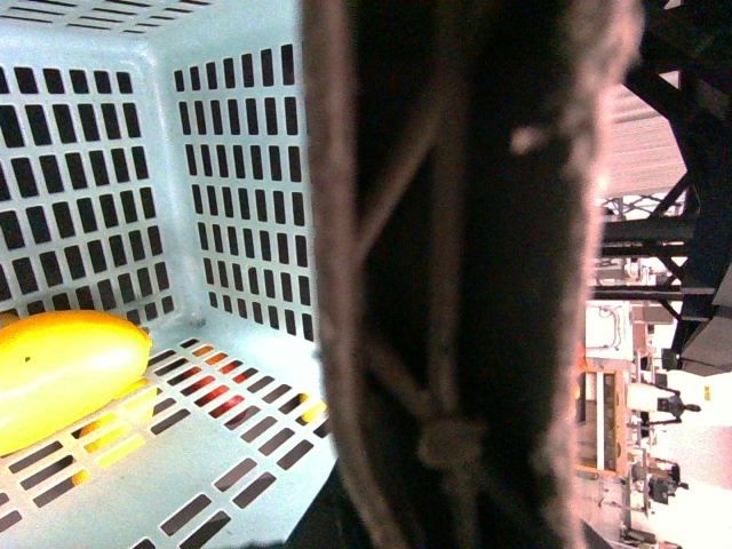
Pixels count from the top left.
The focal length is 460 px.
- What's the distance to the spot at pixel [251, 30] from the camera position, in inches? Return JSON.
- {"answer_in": 9.8}
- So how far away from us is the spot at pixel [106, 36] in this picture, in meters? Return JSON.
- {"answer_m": 0.257}
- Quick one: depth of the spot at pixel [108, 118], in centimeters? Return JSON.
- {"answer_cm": 28.0}
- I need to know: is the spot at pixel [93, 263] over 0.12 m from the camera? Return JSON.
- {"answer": true}
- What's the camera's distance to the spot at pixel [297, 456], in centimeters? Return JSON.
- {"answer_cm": 25.1}
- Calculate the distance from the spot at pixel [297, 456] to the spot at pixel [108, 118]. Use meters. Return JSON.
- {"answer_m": 0.234}
